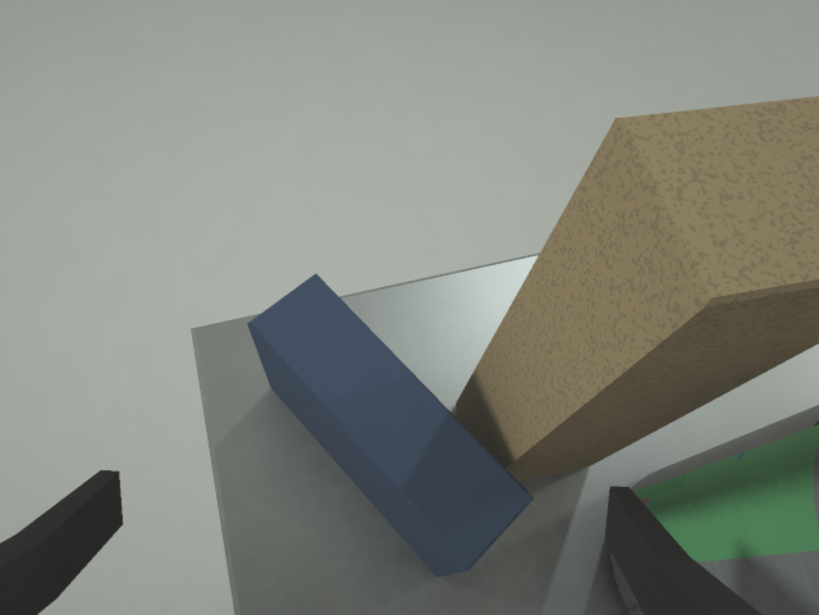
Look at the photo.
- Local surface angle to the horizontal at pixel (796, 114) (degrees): 0
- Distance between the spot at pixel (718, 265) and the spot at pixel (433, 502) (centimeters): 10
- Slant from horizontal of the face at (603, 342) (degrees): 90
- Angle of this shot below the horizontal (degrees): 64
